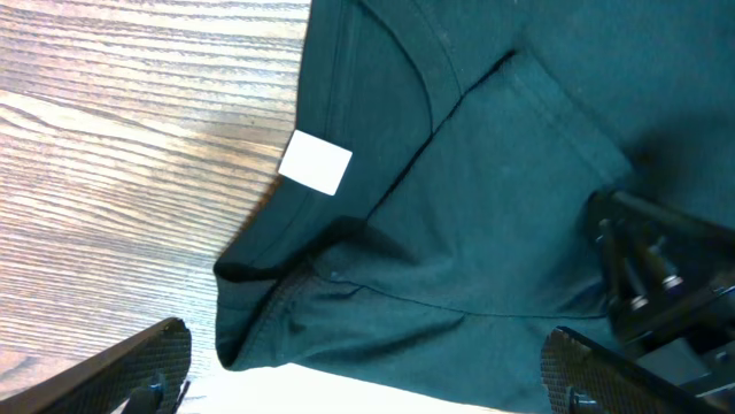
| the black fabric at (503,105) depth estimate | 21.9 centimeters |
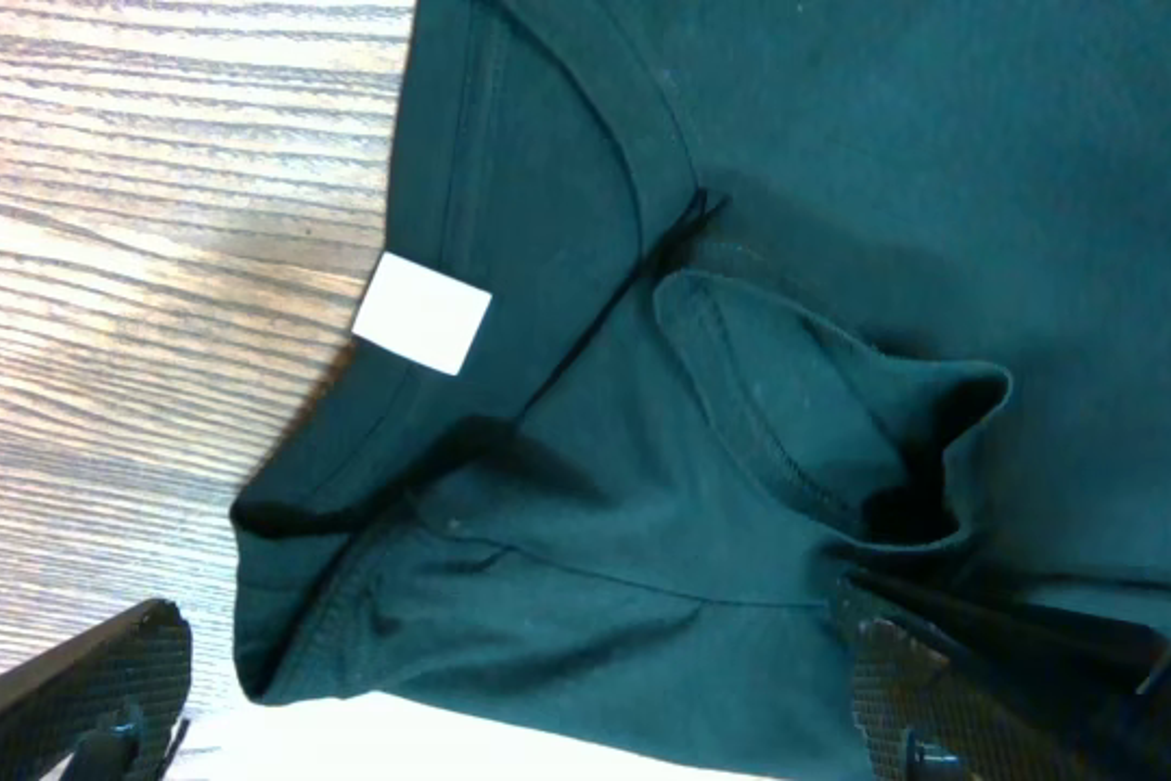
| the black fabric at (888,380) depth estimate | 23.7 centimeters |
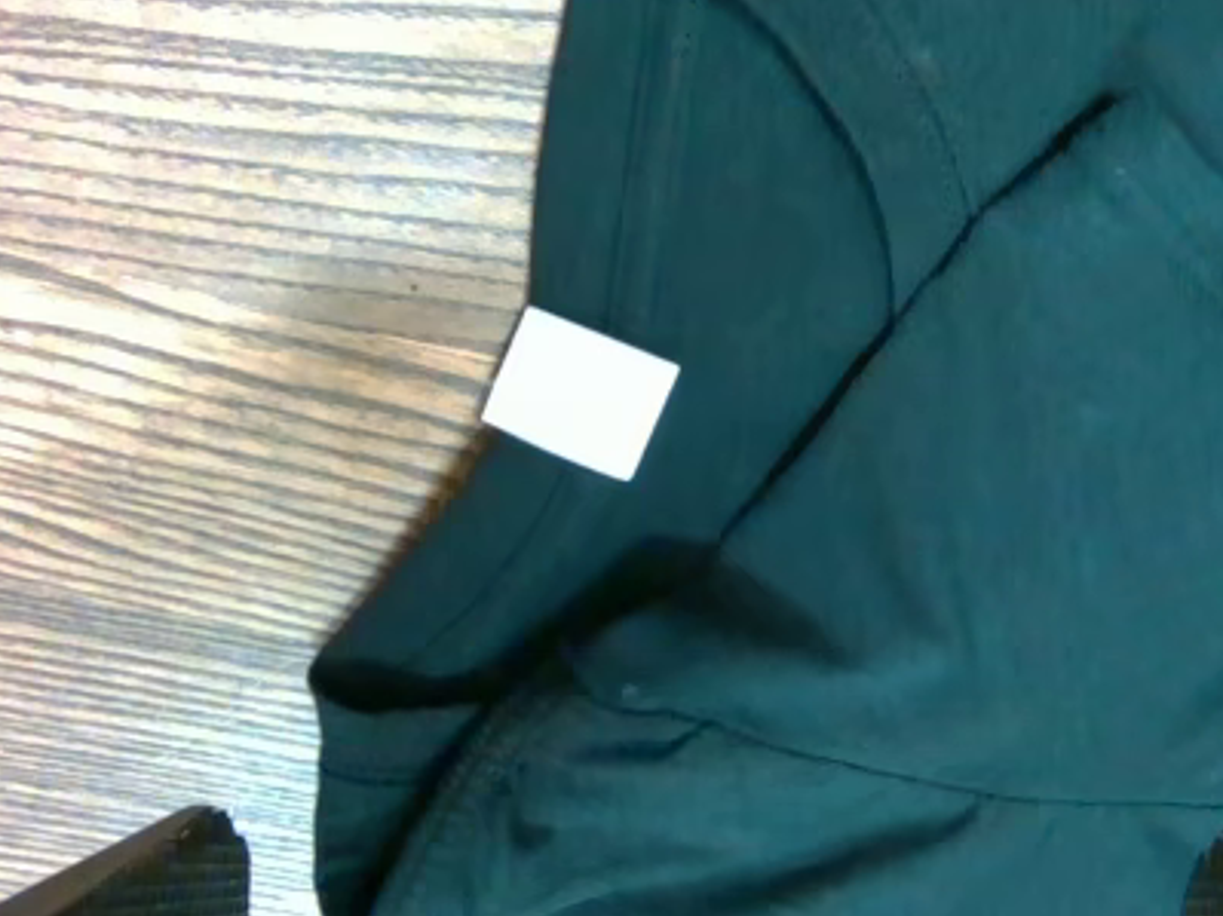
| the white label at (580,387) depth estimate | 21.2 centimeters |
